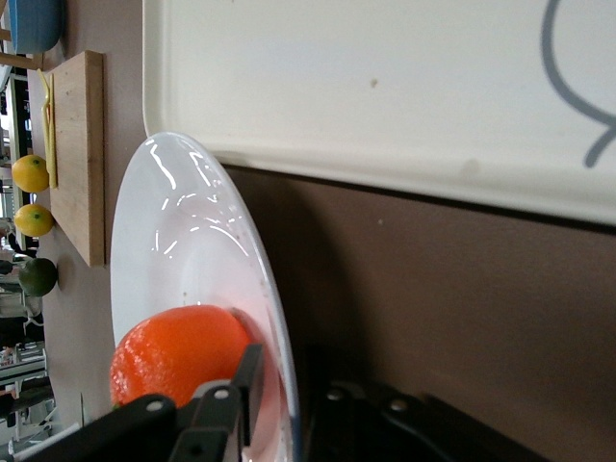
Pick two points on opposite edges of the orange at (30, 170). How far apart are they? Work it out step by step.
Actual span ~ 6.8 cm
Edges: (30, 154), (30, 192)
Apparent span = 192 - 154 = 38 px
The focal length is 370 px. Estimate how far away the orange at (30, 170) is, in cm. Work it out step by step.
Distance from the camera = focal length * actual span / apparent span = 370 * 6.8 / 38 = 66.2 cm
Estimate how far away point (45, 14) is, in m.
0.502
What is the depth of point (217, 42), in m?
0.196
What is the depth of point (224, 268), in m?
0.194
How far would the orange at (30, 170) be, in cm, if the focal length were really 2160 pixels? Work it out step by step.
Distance from the camera = focal length * actual span / apparent span = 2160 * 6.8 / 38 = 386.5 cm
